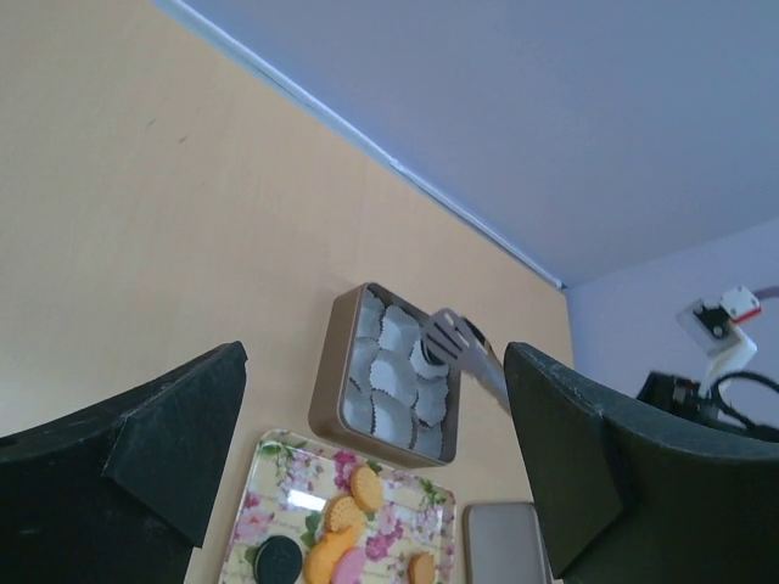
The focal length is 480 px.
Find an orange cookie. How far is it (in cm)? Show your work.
Location: (363, 481)
Edge pixels: (362, 466), (371, 511)
Apparent size = √((371 - 362)² + (511 - 466)²) = 46 px
Physical size ≈ 4.8 cm
Distance from the camera = focal length · physical size / apparent size = 480 · 4.8 / 46 = 50.1 cm
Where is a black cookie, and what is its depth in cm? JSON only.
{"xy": [280, 556], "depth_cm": 43.5}
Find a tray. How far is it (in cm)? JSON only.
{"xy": [296, 473], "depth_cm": 48.5}
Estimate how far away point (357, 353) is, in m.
0.561
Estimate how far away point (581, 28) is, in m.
0.572
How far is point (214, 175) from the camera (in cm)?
53.2
